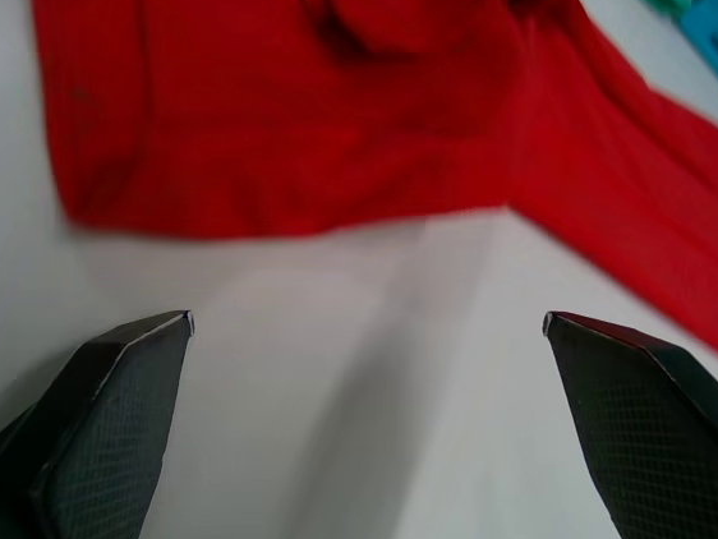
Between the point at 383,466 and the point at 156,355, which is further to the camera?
the point at 383,466

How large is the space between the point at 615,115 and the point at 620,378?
0.806ft

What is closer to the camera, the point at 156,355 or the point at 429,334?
the point at 156,355

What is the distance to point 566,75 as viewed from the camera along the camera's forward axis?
264 mm

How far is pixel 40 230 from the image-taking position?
92 millimetres

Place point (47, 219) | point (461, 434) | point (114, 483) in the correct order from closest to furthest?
point (114, 483)
point (47, 219)
point (461, 434)

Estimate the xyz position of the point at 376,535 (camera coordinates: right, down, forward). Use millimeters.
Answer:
(4, 57, 105)

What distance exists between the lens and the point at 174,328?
0.300 feet

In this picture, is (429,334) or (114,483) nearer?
(114,483)

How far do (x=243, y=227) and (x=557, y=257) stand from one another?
0.423 ft

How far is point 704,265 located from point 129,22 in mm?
274

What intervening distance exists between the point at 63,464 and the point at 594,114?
280 mm

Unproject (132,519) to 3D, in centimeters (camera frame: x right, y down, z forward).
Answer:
(-3.3, 3.6, 7.0)

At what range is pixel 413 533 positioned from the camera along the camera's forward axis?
110 mm

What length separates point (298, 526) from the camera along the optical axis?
9.6 cm

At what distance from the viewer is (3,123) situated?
0.094 m

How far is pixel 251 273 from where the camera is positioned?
0.114 meters

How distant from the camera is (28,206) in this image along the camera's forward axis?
0.301 feet

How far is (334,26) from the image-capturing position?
154mm

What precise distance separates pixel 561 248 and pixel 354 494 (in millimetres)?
133

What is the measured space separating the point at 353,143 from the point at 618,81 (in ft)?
0.757

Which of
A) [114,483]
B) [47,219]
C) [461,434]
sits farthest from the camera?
[461,434]

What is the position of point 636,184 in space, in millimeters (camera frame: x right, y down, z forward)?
(142, -44, 259)
